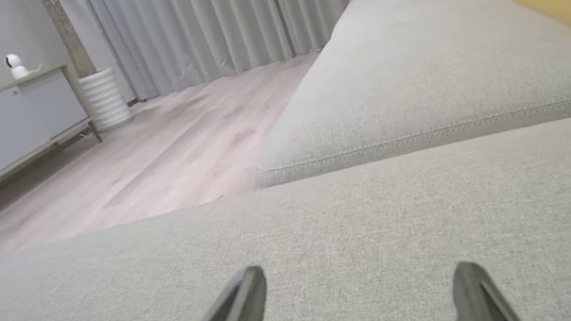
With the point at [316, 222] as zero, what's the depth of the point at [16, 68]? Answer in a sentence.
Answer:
The offset in depth of the point at [16, 68] relative to the point at [316, 222] is 260 centimetres.
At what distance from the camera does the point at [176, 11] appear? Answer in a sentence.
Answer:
The point at [176, 11] has a depth from the camera of 394 centimetres.
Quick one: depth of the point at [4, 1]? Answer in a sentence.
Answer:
The depth of the point at [4, 1] is 326 centimetres.
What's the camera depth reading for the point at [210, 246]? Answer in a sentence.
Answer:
The point at [210, 246] appears at a camera distance of 38 centimetres.
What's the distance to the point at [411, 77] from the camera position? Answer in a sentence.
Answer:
From the lens, the point at [411, 77] is about 71 centimetres away.
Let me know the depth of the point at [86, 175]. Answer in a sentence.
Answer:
The point at [86, 175] appears at a camera distance of 252 centimetres.
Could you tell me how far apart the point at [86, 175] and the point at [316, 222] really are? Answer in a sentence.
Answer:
The segment joining the point at [86, 175] and the point at [316, 222] has a length of 240 centimetres.
